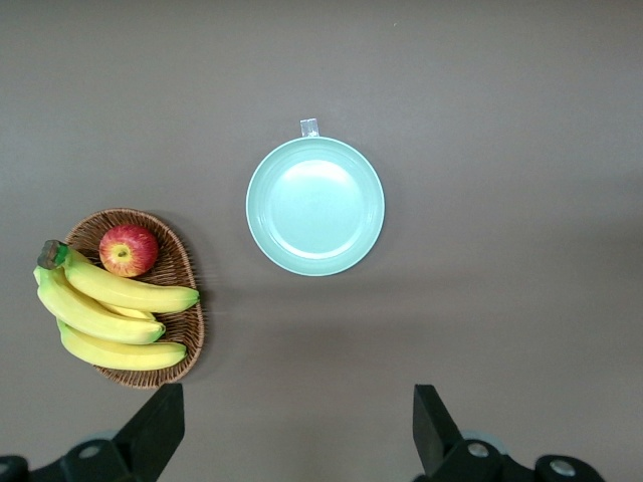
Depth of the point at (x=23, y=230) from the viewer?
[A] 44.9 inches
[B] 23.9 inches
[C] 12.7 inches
B
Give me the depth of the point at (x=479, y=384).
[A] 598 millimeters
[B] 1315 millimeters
A
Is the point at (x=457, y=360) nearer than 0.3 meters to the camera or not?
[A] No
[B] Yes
A
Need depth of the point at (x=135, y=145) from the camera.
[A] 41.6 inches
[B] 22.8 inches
B
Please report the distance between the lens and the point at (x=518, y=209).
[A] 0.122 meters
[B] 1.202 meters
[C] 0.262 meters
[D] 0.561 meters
D
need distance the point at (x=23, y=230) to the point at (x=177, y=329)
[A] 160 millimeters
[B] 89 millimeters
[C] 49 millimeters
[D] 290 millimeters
D
